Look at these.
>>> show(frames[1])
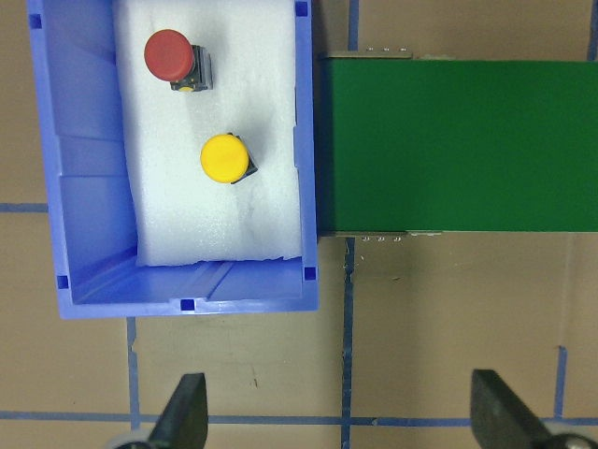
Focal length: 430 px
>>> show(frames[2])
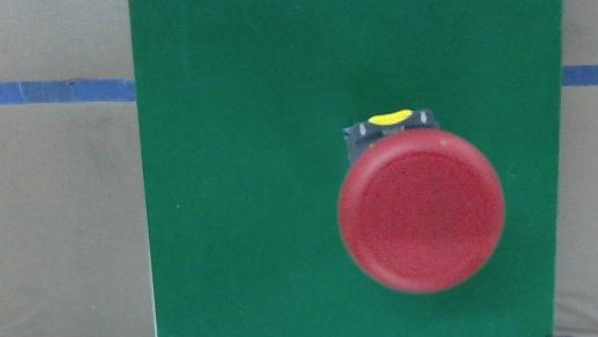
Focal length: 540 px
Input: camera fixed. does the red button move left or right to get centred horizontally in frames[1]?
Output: right
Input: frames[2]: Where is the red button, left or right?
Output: right
